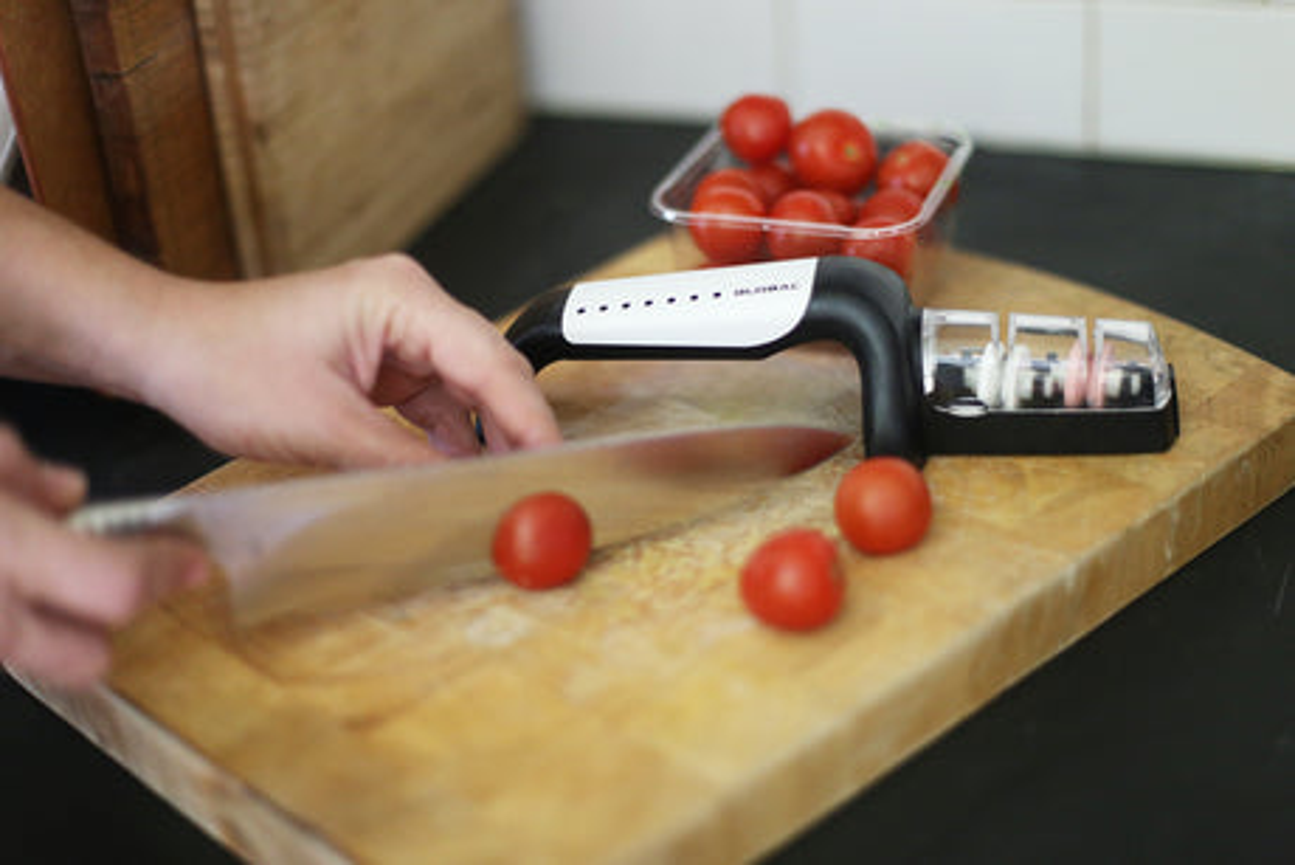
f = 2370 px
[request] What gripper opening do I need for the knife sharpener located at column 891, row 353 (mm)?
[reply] The knife sharpener located at column 891, row 353 measures 54 millimetres across.
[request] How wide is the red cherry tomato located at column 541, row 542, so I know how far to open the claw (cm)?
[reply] Measured across, the red cherry tomato located at column 541, row 542 comes to 2.7 centimetres.
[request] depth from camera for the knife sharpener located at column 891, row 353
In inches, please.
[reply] The distance between the lens and the knife sharpener located at column 891, row 353 is 29.0 inches.
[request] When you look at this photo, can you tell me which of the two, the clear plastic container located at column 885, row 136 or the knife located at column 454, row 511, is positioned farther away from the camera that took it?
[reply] Comparing the clear plastic container located at column 885, row 136 with the knife located at column 454, row 511, the object at greater depth is the clear plastic container.
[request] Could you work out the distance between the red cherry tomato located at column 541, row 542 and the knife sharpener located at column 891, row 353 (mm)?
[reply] From the red cherry tomato located at column 541, row 542 to the knife sharpener located at column 891, row 353 it is 128 millimetres.
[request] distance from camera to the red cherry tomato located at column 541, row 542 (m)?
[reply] The depth of the red cherry tomato located at column 541, row 542 is 0.692 metres.
